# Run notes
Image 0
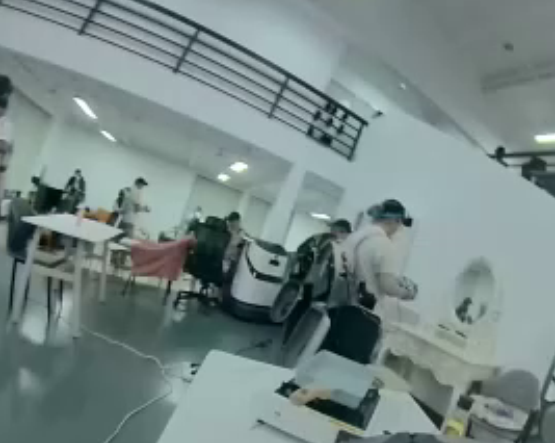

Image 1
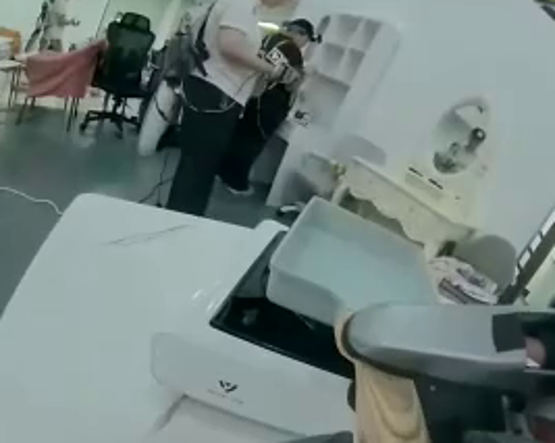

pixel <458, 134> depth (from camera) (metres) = 2.04
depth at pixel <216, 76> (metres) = 1.54
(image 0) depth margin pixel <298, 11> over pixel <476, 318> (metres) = 2.74
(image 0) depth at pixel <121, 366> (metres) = 2.14
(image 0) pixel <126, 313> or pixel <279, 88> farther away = pixel <279, 88>
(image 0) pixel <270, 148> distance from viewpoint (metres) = 4.85
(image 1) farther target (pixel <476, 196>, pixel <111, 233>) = pixel <476, 196>
